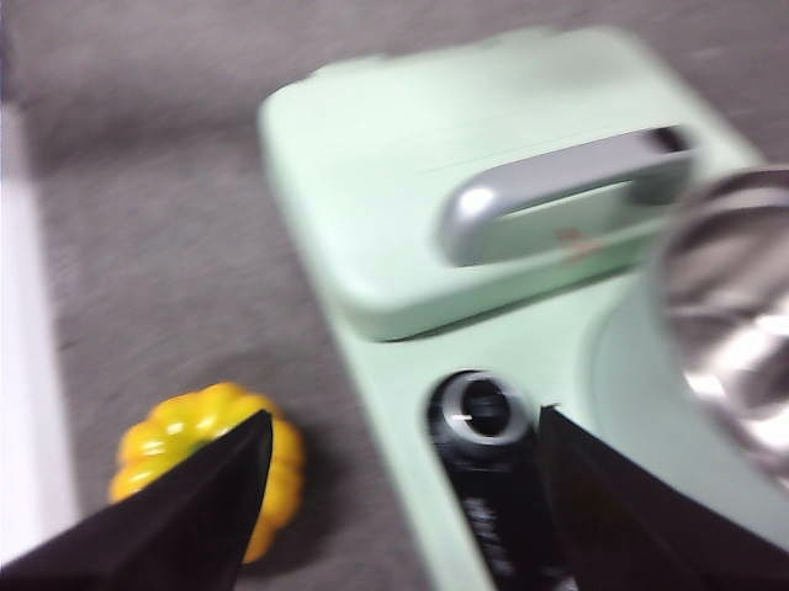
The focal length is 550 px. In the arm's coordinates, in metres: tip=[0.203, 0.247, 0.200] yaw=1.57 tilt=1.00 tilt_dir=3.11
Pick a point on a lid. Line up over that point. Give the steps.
Lid: pixel (379, 144)
Spot straight below the gripper: (384, 575)
Offset right in the picture ~ -0.011 m
Offset up in the picture ~ 0.190 m
Picture right, in the arm's axes = (cos(yaw), sin(yaw)) = (cos(1.57), sin(1.57)) = (0.001, 1.000)
Picture up, in the arm's axes = (-sin(yaw), cos(yaw)) = (-1.000, 0.001)
Move = offset right * picture right + offset up * picture up = -0.011 * (0.001, 1.000) + 0.190 * (-1.000, 0.001) = (-0.190, -0.011) m
Target = tip + move = (0.203, 0.247) + (-0.190, -0.011) = (0.013, 0.236) m
Distance to move = sqrt((-0.190)**2 + (-0.011)**2) = 0.190 m
Lined up already (within 0.02 m)? 0.190 >= 0.02, so no
